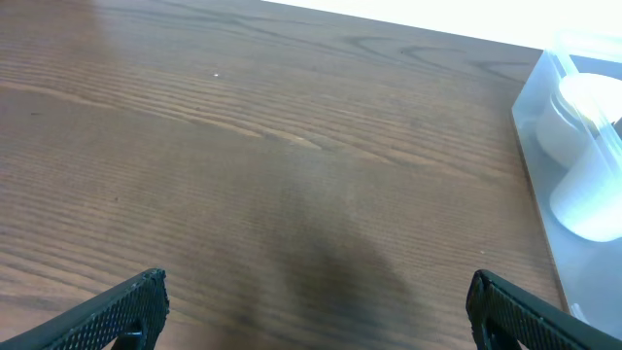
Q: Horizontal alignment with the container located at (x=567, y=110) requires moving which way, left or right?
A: right
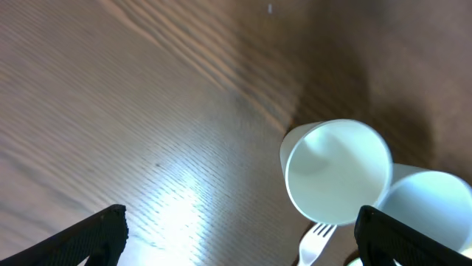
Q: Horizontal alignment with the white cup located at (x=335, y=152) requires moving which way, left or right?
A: right
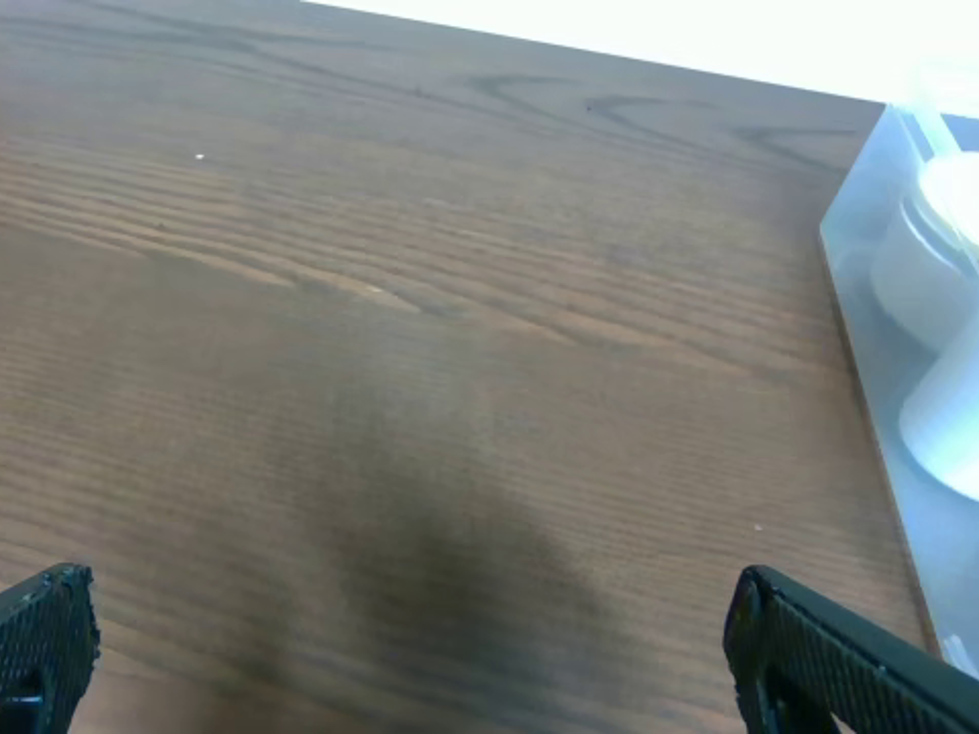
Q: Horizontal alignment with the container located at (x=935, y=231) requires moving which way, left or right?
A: right
